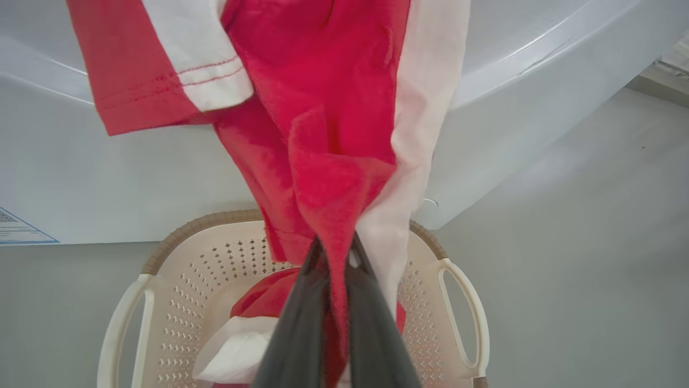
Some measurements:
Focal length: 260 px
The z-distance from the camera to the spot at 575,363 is 40cm.
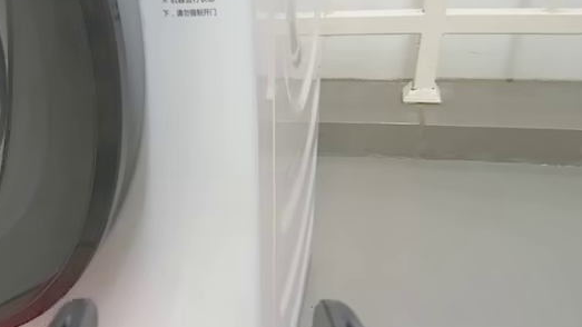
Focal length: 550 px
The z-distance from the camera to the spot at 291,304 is 60cm.
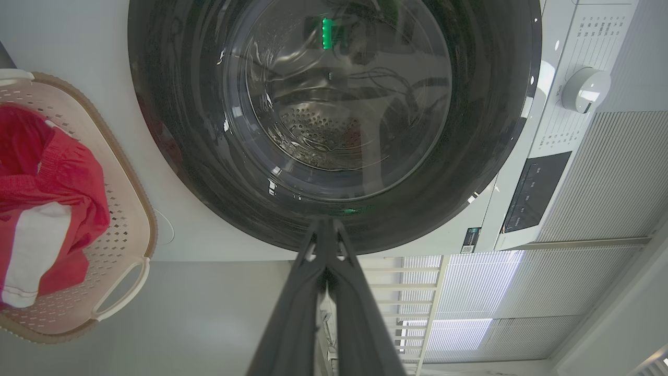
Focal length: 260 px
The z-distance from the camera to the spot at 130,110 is 36cm.
